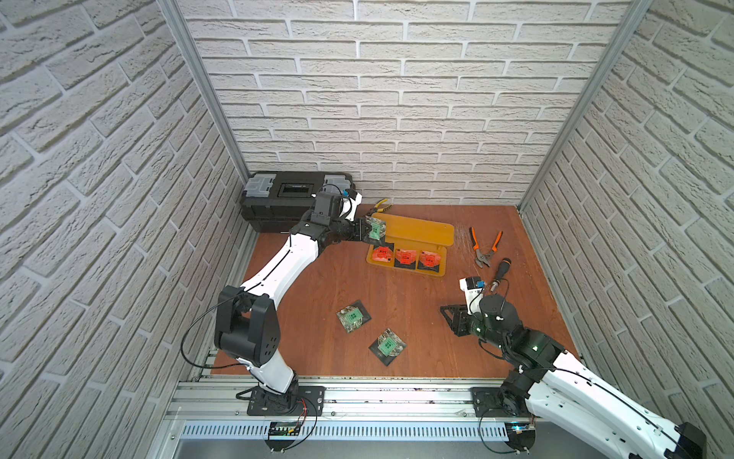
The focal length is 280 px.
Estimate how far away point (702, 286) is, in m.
0.572
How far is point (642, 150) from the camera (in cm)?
70.4
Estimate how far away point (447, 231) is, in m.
0.958
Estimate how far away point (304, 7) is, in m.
0.719
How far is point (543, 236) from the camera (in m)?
1.131
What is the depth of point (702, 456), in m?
0.421
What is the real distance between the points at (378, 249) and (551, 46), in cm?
82.1
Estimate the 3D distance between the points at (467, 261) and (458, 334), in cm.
42.5
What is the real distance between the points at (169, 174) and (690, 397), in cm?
132.6
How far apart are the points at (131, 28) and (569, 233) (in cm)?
134.3
